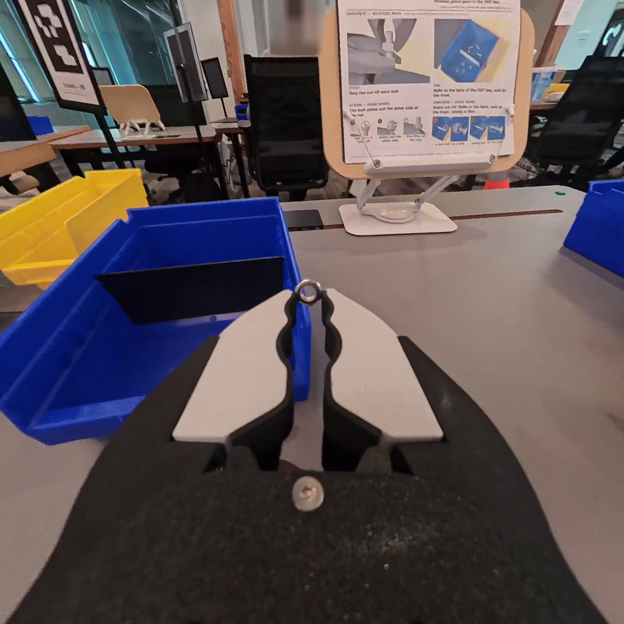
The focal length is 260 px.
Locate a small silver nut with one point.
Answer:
(308,292)

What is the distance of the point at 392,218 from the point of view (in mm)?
548

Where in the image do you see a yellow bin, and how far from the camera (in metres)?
[40,236], 0.403 metres

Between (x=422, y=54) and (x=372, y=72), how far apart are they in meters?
0.082

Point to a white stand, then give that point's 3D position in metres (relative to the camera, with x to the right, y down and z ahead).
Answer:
[398, 219], at (0.180, -0.192, 0.545)

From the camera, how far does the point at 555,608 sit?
3.7 centimetres

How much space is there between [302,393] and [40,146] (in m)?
0.724

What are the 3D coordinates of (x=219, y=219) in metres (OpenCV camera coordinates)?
(-0.138, -0.137, 0.388)

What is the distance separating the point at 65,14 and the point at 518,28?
1.042 m

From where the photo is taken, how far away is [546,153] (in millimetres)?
2192

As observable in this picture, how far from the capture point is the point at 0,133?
0.951 metres

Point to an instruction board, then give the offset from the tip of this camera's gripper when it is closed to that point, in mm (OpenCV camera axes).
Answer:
[427, 84], offset (178, -339, 258)

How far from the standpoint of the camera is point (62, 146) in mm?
1854

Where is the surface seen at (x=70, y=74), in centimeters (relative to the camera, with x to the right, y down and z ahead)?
(-71.8, -70.5, 77.7)

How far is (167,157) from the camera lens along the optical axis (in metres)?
2.156

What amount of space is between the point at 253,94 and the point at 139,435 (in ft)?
5.991

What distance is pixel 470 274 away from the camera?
403 mm

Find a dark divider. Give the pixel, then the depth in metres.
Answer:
[192,290], 0.300 metres

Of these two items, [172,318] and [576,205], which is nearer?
[172,318]

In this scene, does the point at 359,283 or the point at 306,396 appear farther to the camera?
the point at 359,283

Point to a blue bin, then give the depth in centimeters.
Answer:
(84, 354), 23.7 centimeters

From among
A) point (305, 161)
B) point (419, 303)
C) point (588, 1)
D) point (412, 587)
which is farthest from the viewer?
point (588, 1)

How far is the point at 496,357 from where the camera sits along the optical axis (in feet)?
0.930
